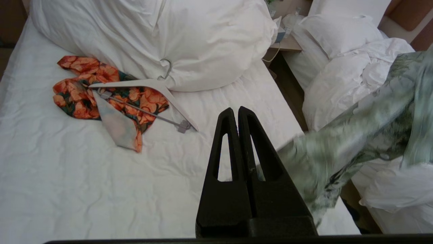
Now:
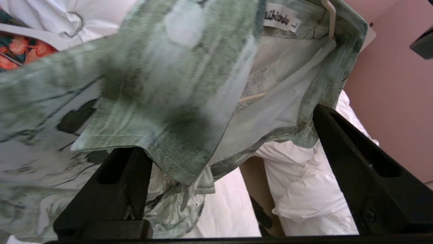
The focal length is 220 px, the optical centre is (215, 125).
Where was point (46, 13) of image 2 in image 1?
[147, 65]
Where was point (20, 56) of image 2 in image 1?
[137, 101]
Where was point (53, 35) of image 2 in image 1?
[153, 80]
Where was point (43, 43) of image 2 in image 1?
[148, 88]
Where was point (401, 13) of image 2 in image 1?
out of view
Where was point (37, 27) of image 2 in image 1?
[142, 77]
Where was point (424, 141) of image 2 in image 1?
out of view
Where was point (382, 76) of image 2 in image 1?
out of view
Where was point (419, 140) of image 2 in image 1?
out of view
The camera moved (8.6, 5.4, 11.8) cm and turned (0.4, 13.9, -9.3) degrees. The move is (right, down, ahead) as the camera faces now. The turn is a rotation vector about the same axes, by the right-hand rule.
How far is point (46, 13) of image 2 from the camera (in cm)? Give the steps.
Same point in image 1: (147, 65)
Lens distortion: small
Without the rotation = (147, 65) rotated by (-0.4, -13.9, 9.3) degrees = (95, 44)
Parallax in x = 95 − 46 = 49 px
Pixels from centre = 95 − 215 = -120 px
Depth = (focal length × move right − pixels from centre × move ahead) / parallax = (220 × 8.6 − (-120) × 11.8) / 49 = (1892 − (-1416)) / 49 = 3308 / 49 = 67.5 cm
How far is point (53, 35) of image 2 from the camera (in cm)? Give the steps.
Same point in image 1: (153, 80)
Lens distortion: small
Without the rotation = (153, 80) rotated by (-0.4, -13.9, 9.3) degrees = (100, 62)
Parallax in x = 100 − 53 = 47 px
Pixels from centre = 100 − 215 = -115 px
Depth = (focal length × move right − pixels from centre × move ahead) / parallax = (220 × 8.6 − (-115) × 11.8) / 47 = (1892 − (-1357)) / 47 = 3249 / 47 = 69.1 cm
